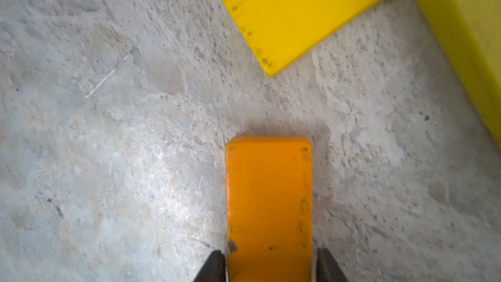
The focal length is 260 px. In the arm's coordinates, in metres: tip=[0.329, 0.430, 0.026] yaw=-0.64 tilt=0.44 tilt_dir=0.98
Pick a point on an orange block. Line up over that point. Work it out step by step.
Orange block: pixel (267, 189)
Spot straight below the gripper: (267, 261)
Offset right in the picture ≈ -0.001 m
Offset up in the picture ≈ 0.029 m
Picture right, in the arm's axes = (cos(yaw), sin(yaw)) = (cos(-0.64), sin(-0.64)) = (0.802, -0.597)
Picture up, in the arm's axes = (-sin(yaw), cos(yaw)) = (0.597, 0.802)
Move = offset right × picture right + offset up × picture up = -0.001 × (0.802, -0.597) + 0.029 × (0.597, 0.802) = (0.017, 0.024) m
Target = tip + move = (0.329, 0.430) + (0.017, 0.024) = (0.346, 0.454) m
Distance to move = √(0.017² + 0.024²) = 0.029 m
Lined up before the move (within 0.02 m)? 0.029 ≥ 0.02, so no
